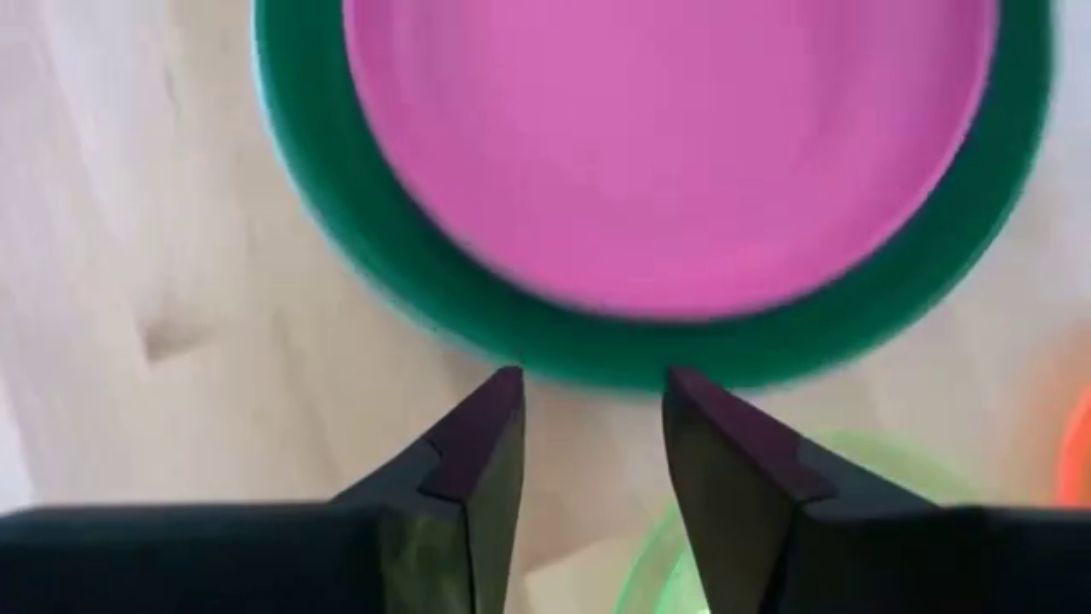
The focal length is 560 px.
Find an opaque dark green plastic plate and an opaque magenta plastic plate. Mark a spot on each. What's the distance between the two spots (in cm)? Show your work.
Opaque dark green plastic plate: at (762, 348), depth ≈ 16.4 cm
Opaque magenta plastic plate: at (570, 156), depth ≈ 18.0 cm
Gap across the image ≈ 8.4 cm
Depth gap = 18.0 - 16.4 = 1.6 cm
Straight-line distance = √(gap across the image² + depth gap²) = √(8.4² + 1.6²) = 8.6 cm
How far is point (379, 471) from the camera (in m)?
0.07
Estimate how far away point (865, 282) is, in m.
0.17
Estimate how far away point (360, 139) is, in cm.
17.2
